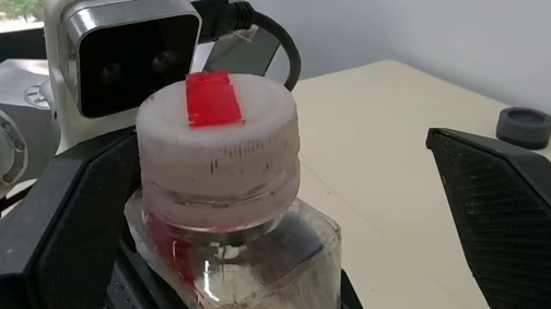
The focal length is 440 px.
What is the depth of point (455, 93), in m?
0.681
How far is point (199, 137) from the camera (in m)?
0.089
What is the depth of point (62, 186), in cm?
7.0
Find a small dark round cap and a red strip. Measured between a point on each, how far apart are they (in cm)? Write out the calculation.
Small dark round cap: at (522, 127), depth ≈ 53.9 cm
Red strip: at (210, 96), depth ≈ 9.8 cm
Gap across the image ≈ 36.1 cm
Depth gap = 53.9 − 9.8 = 44.1 cm
Total distance = √(gap across the image² + depth gap²) = √(36.1² + 44.1²) = 57.0 cm
